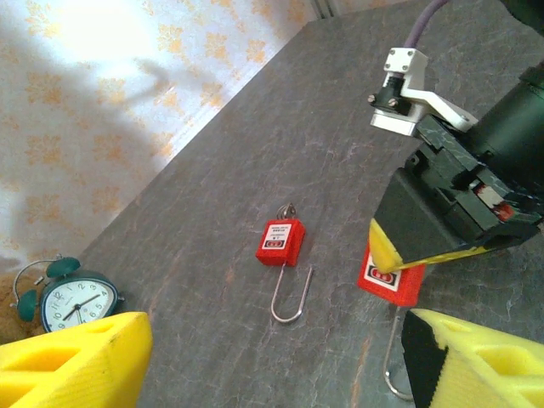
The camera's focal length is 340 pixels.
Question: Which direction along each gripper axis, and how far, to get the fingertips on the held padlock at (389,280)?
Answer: Right: 8.0 cm, down: 7.4 cm, forward: 11.4 cm

